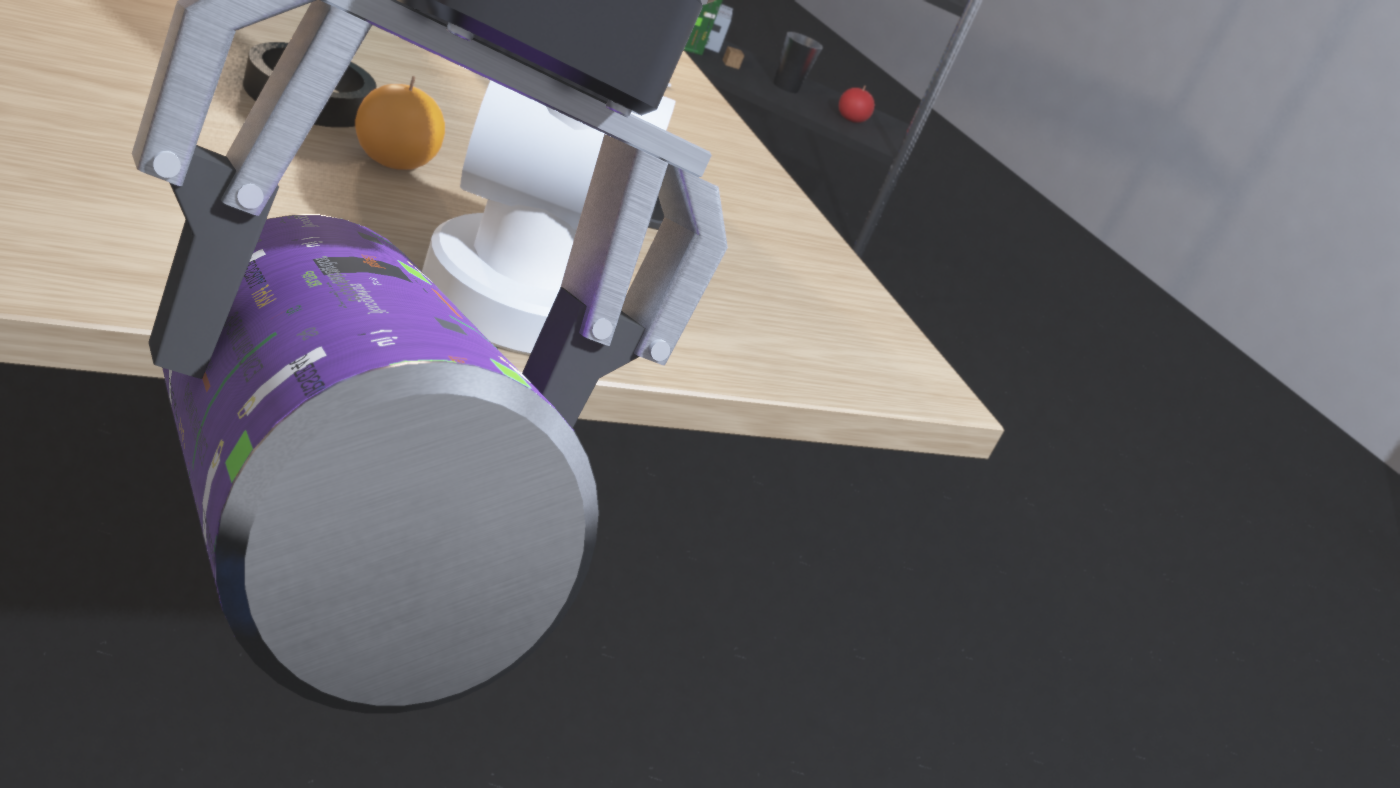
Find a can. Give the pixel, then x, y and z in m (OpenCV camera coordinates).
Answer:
(377, 479), at (-0.053, 0.014, 0.215)

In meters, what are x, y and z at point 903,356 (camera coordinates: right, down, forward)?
(0.155, -0.029, 1.005)

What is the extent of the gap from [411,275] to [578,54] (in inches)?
2.61

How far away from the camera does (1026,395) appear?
8.520 feet

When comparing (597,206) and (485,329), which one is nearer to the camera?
(597,206)

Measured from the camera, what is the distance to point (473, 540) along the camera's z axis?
0.23 m

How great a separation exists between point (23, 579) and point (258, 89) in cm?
64.5

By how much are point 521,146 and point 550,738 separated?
2.687ft

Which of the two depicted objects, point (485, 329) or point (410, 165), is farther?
point (410, 165)

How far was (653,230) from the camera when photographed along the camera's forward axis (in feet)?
3.40

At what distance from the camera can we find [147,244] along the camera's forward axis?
757 mm

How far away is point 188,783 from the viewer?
1192mm

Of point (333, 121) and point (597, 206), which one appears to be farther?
point (333, 121)

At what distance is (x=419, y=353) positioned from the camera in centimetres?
22.0

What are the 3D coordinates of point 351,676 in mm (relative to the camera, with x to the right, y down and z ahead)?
(-59, 48, 225)

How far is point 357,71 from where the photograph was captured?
3.363 feet

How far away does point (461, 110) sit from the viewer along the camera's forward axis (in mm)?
1101

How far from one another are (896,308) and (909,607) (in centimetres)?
85.2
